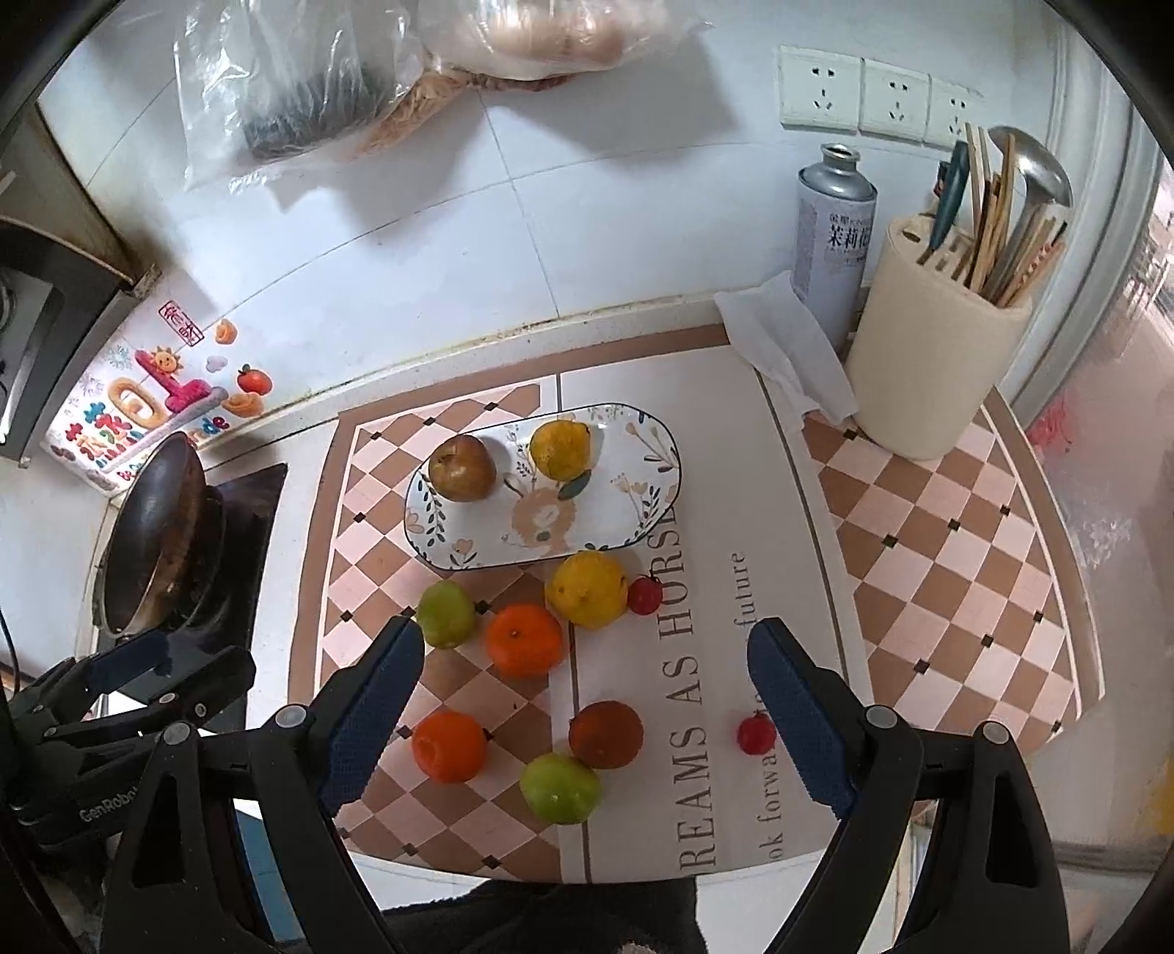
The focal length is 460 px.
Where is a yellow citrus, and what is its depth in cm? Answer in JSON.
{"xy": [560, 448], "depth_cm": 40.5}
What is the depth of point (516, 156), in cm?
32.6
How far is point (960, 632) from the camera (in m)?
0.291
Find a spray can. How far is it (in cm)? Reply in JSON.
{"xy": [833, 227], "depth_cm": 31.4}
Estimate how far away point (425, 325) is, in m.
0.496
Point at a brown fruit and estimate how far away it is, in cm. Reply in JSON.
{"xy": [461, 468], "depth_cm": 41.2}
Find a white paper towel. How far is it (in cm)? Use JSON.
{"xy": [786, 345], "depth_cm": 43.6}
